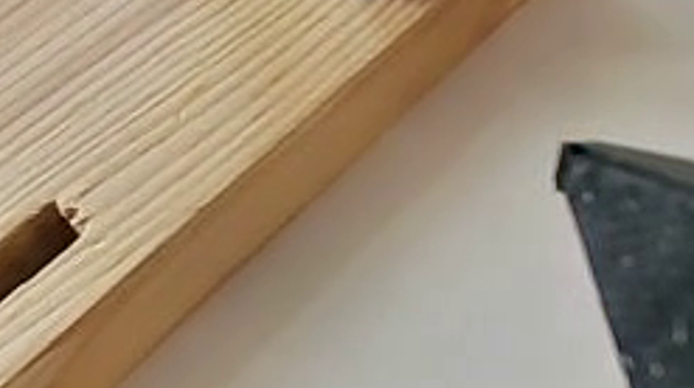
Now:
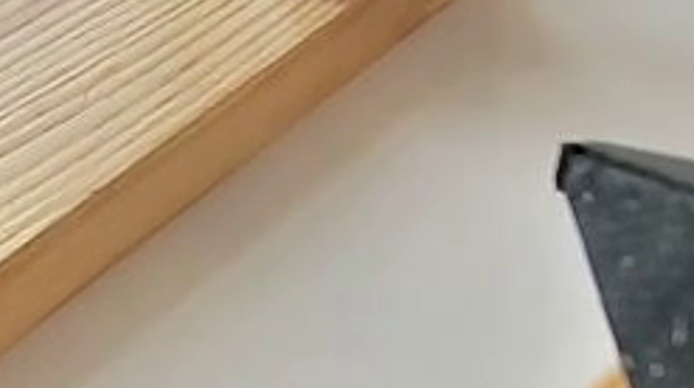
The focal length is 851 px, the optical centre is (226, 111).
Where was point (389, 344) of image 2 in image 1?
[519, 343]
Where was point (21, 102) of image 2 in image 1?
[114, 129]
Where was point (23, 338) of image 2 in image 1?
[138, 368]
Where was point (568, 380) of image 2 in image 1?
out of view
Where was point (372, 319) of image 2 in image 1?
[496, 319]
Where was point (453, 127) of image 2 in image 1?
[550, 120]
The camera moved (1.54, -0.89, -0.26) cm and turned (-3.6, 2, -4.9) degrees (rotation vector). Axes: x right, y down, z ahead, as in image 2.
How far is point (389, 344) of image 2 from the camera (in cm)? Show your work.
Same point in image 1: (519, 343)
Lens distortion: small
Corrected for the turn = (519, 343) rotated by (3.6, -2, 4.9) degrees = (464, 306)
Parallax in x = 464 - 389 = 75 px
Pixels from centre = 464 - 226 = 238 px
Depth = (focal length * move right - pixels from centre * move ahead) / parallax = (851 * 1.54 - 238 * (-0.26)) / 75 = (1310.54 - (-61.88)) / 75 = 1372.42 / 75 = 18.3 cm
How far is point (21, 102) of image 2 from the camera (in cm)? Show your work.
Same point in image 1: (114, 129)
Lens distortion: small
Corrected for the turn = (114, 129) rotated by (3.6, -2, 4.9) degrees = (85, 65)
Parallax in x = 85 - 21 = 64 px
Pixels from centre = 85 - 226 = -141 px
Depth = (focal length * move right - pixels from centre * move ahead) / parallax = (851 * 1.54 - (-141) * (-0.26)) / 64 = (1310.54 - 36.66) / 64 = 1273.88 / 64 = 19.9 cm
